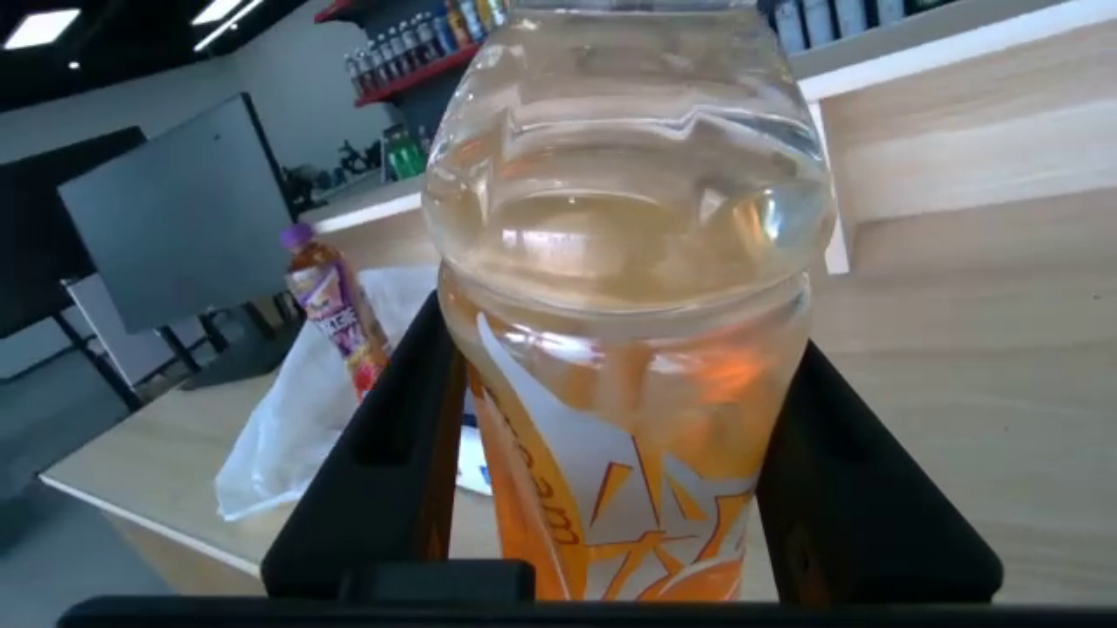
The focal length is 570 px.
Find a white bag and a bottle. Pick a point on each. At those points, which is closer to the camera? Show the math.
White bag: pixel (304, 410), depth ≈ 66.7 cm
Bottle: pixel (327, 290), depth ≈ 58.5 cm
Depths: 58.5 < 66.7
Closer to the camera: bottle
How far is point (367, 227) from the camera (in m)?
1.02
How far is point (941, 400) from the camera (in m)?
0.35
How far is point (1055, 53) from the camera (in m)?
0.44
